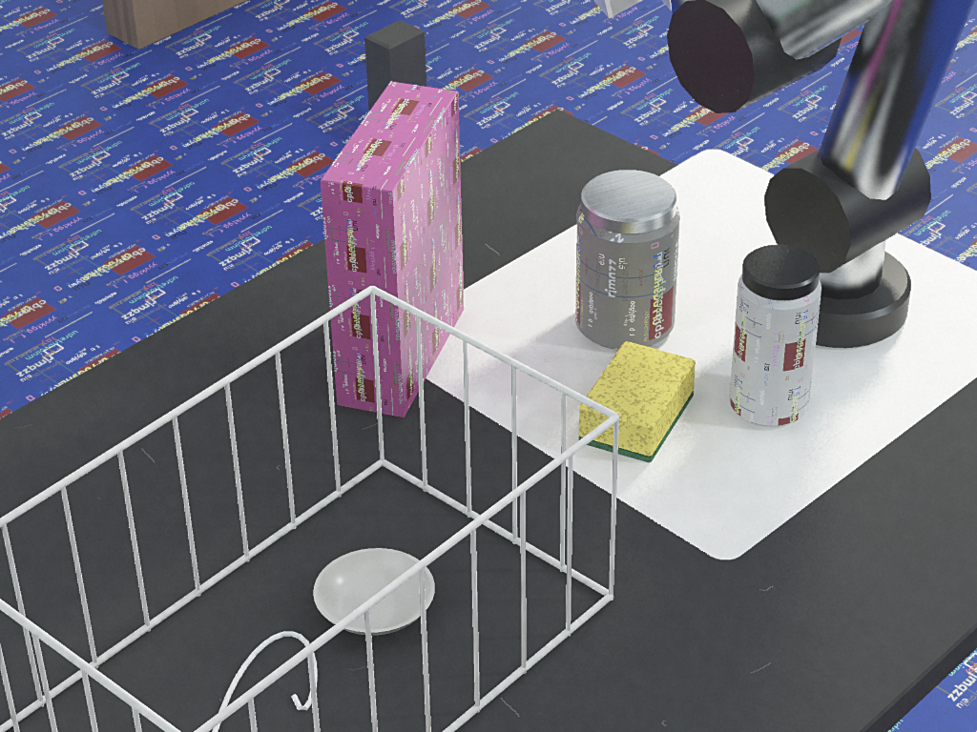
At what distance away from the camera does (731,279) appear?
183.2cm

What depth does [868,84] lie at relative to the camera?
1602mm

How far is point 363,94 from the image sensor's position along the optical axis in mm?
3450

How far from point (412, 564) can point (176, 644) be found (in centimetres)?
18.1

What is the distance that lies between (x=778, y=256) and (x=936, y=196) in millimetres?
1643

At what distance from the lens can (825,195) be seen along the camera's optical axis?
167.0 cm

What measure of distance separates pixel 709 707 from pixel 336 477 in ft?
1.158

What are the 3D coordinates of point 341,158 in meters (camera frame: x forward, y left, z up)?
(1.587, 0.114, 0.160)

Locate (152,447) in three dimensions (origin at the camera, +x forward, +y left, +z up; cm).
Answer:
(165.9, 27.1, -6.6)

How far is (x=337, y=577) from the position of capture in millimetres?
1517

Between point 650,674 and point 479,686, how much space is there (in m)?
0.127

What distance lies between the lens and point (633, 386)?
1650 millimetres

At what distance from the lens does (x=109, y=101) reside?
3.444 m

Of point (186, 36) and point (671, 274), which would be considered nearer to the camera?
point (671, 274)

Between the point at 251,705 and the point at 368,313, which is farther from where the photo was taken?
the point at 368,313

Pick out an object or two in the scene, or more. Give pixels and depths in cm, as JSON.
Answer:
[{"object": "box", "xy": [394, 242], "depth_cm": 157.7}]

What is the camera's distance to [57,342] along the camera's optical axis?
9.544 ft
